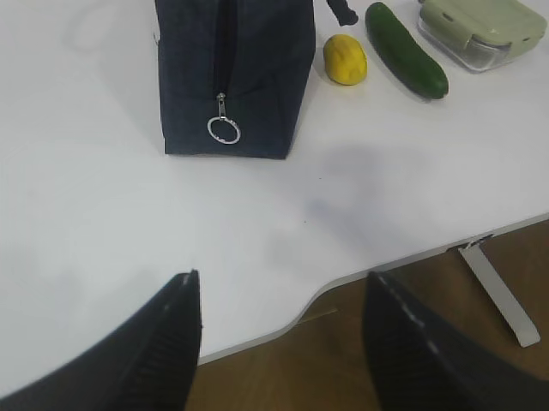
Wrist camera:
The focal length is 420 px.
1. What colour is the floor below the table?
The floor is brown.
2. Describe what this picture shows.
A white table seen from above holds a dark zipped fabric item, a lemon-like fruit, a cucumber-like vegetable and a greenish object, with blurred gripper fingers in the foreground.
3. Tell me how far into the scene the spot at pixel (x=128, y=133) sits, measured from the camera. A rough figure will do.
It's about 19 inches away.
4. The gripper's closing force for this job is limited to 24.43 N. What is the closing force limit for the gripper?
24.43 N
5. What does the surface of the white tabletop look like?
It looks smooth and plain, with no printed pattern.
